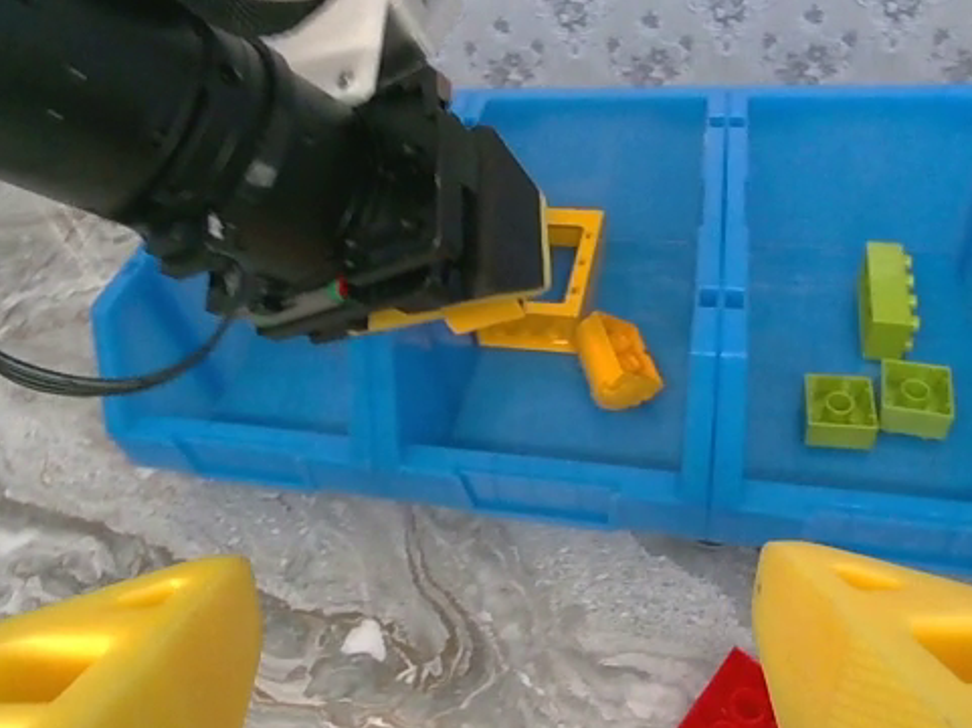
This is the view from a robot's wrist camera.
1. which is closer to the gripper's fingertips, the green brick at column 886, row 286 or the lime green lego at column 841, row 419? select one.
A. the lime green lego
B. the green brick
A
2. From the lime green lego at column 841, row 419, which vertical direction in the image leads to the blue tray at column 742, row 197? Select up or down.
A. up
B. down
A
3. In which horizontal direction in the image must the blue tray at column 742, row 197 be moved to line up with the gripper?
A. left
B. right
A
